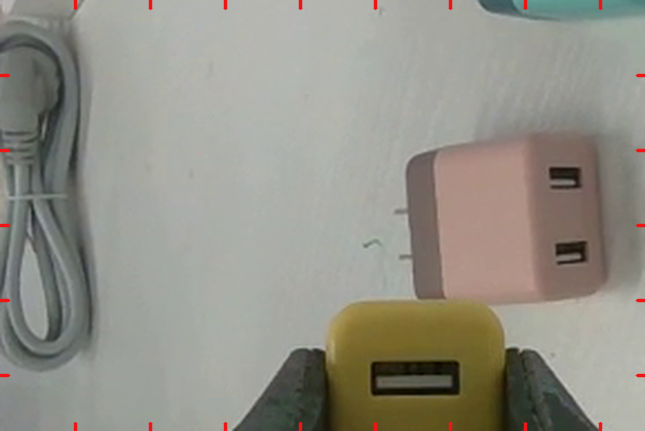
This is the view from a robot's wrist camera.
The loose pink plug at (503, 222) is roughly 49mm across.
